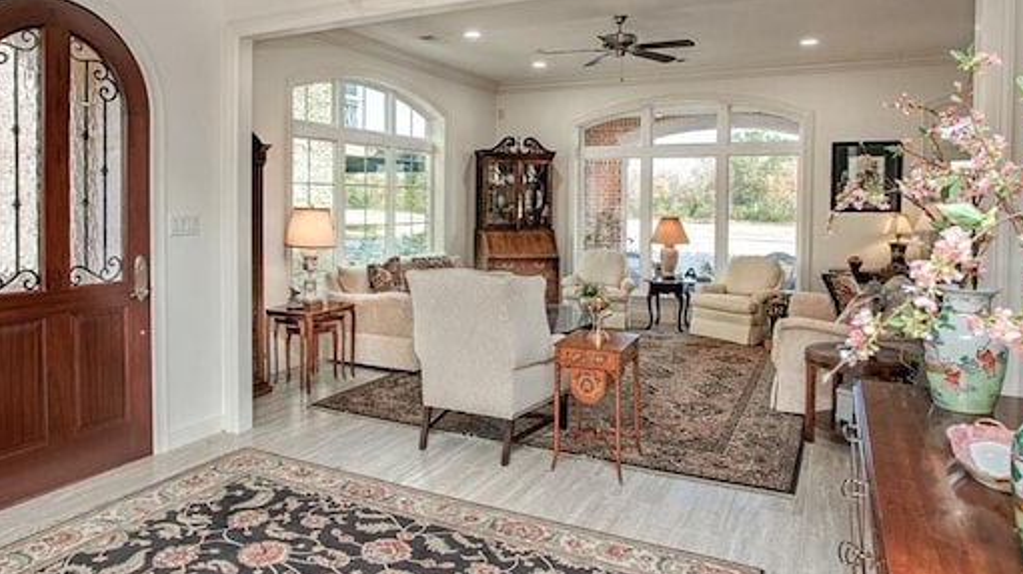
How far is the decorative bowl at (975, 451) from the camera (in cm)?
155.8
